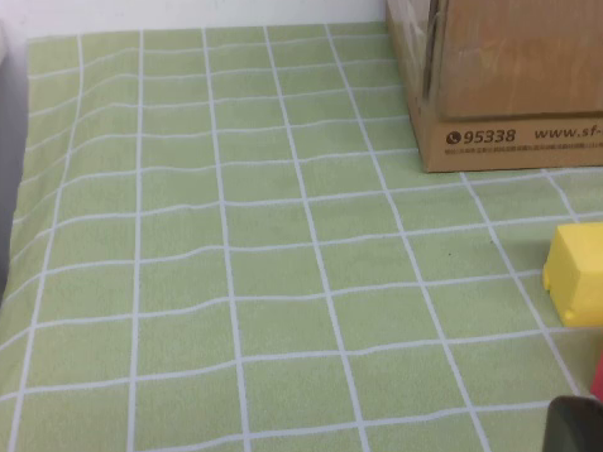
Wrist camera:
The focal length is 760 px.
Question: Where along the depth axis is the point at (x=555, y=123), counting from the camera?
1) 44.8 cm
2) 127.5 cm
3) 75.6 cm
Answer: 1) 44.8 cm

Question: Which is further into the scene, the point at (x=529, y=320) or the point at (x=58, y=448)?
1) the point at (x=58, y=448)
2) the point at (x=529, y=320)
Answer: 2) the point at (x=529, y=320)

Question: So how far away from us is the point at (x=311, y=1) in this picture?
1) 63.2 cm
2) 127.7 cm
Answer: 1) 63.2 cm

Question: how far between the point at (x=58, y=448) and the point at (x=311, y=1)
1) 27.3 cm
2) 17.2 cm
3) 43.2 cm
4) 10.9 cm
Answer: 3) 43.2 cm

Question: How far off is the point at (x=491, y=410) from the point at (x=171, y=184)?
1) 50.5 cm
2) 23.6 cm
Answer: 2) 23.6 cm

Question: What's the straight distance from the point at (x=492, y=287) over to the point at (x=529, y=320)?
1) 4.3 cm
2) 1.1 cm
3) 2.7 cm
4) 1.7 cm
Answer: 3) 2.7 cm

Question: Looking at this photo, what's the depth of the point at (x=491, y=410)?
1) 101.9 cm
2) 58.0 cm
3) 33.1 cm
4) 178.8 cm
Answer: 3) 33.1 cm

Question: What's the depth of the point at (x=492, y=287) in this frame?
1) 13.6 cm
2) 23.1 cm
3) 39.3 cm
4) 8.0 cm
Answer: 3) 39.3 cm

